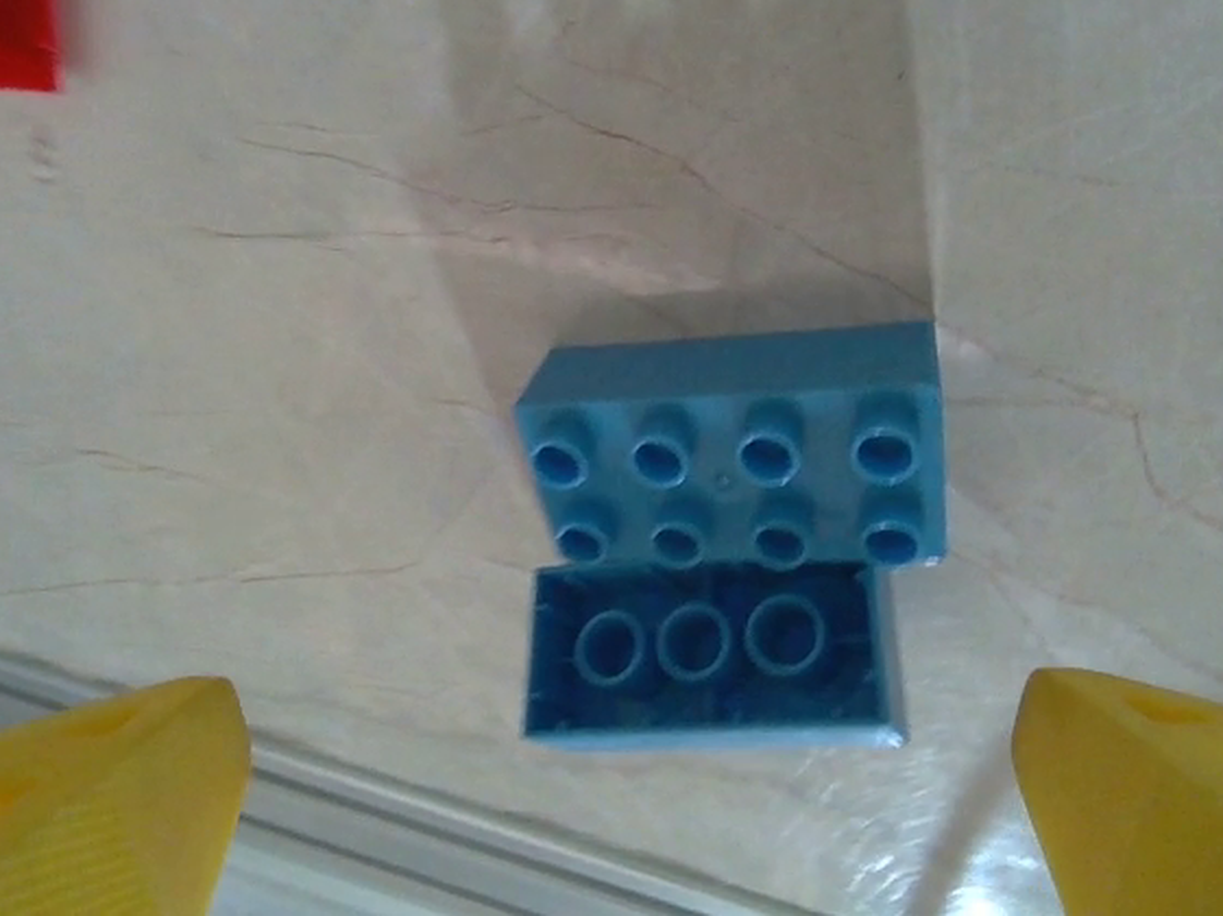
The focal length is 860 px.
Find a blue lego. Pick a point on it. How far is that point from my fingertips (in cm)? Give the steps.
Where the fingertips would meet: pixel (626, 718), depth ≈ 9.3 cm
Blue lego: pixel (727, 655), depth ≈ 14.2 cm
Ahead = object depth − fingertip depth = 14.2 − 9.3 = 4.9 cm
Right of the fingertips ≈ 1.7 cm
Down from the fingertips ≈ 0.8 cm
Distance = √(ahead² + right² + down²) = √(4.9² + 1.7² + 0.8²) = 5.2 cm
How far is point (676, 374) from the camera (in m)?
0.132
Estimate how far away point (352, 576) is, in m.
0.195
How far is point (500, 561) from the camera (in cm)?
18.0
